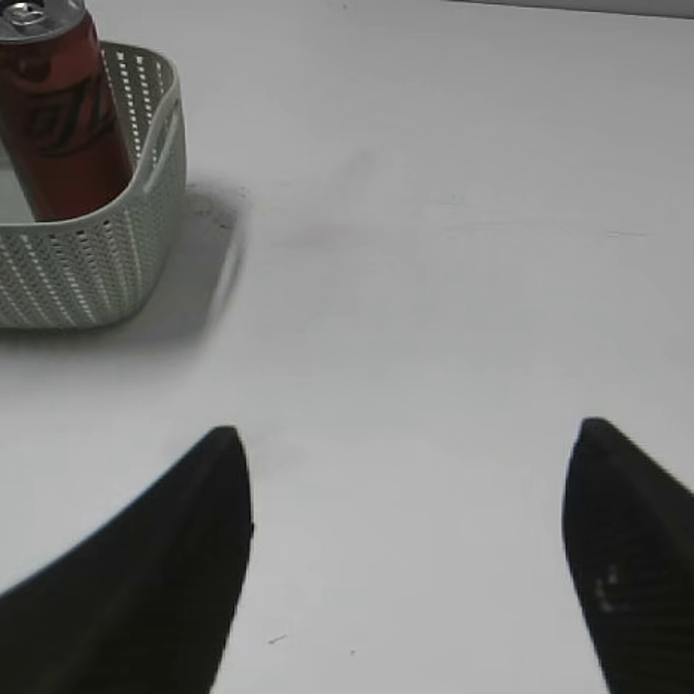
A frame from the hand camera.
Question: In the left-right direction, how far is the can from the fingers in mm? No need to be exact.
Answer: left: 151 mm

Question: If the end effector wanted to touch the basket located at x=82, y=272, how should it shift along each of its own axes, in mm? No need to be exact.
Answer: left: 146 mm, down: 41 mm and forward: 221 mm

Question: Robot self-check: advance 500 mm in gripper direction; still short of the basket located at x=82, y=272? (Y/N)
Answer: N

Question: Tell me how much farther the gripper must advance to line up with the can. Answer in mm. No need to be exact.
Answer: 227 mm

